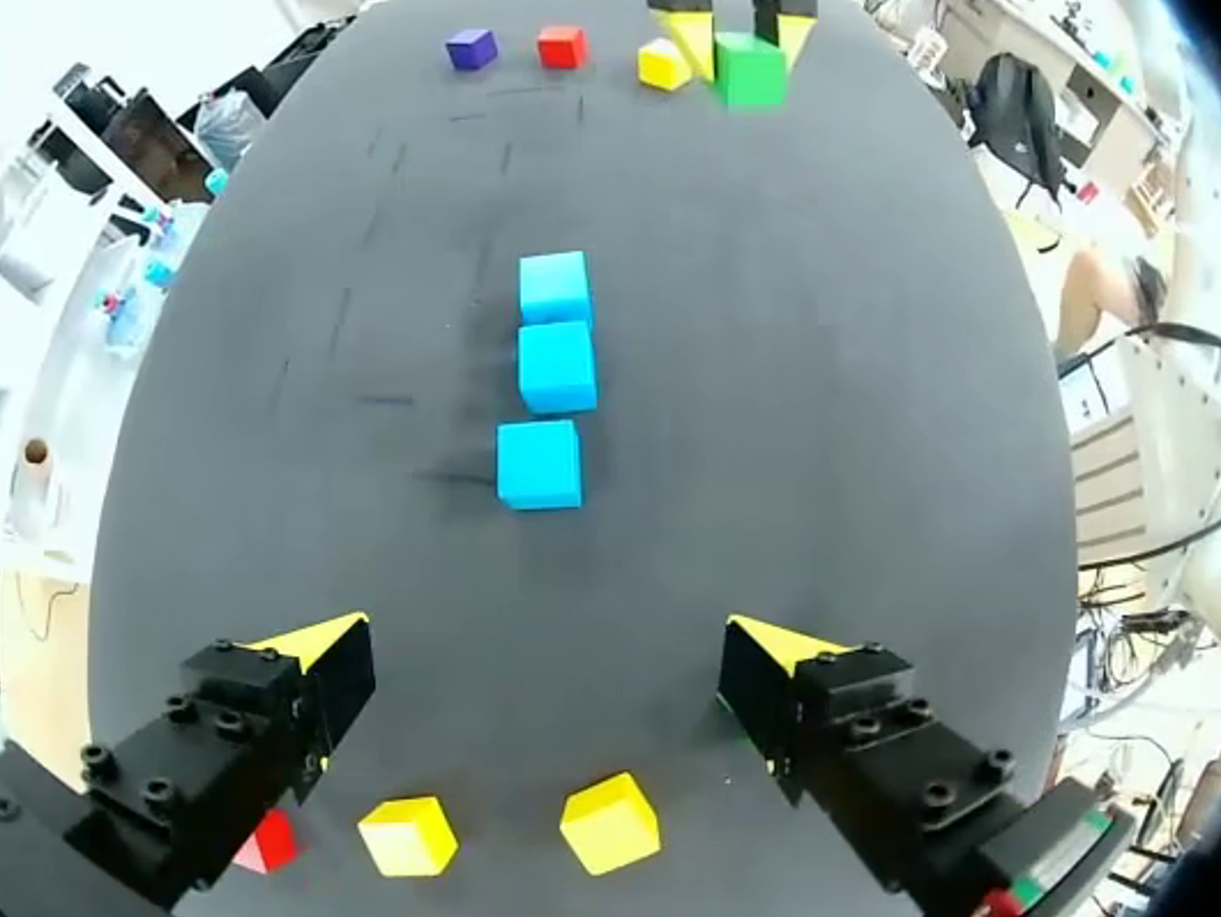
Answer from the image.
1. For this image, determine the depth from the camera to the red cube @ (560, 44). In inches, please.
It's roughly 11.3 inches from the lens.
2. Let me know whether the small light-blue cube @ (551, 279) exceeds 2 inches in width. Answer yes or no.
No
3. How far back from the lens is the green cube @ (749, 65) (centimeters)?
It's roughly 14.3 centimeters from the lens.
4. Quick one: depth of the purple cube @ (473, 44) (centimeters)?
Roughly 30.1 centimeters.
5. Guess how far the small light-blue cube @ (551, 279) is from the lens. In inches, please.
Around 8.3 inches.
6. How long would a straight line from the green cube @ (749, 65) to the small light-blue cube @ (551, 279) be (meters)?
It comes to 0.136 meters.
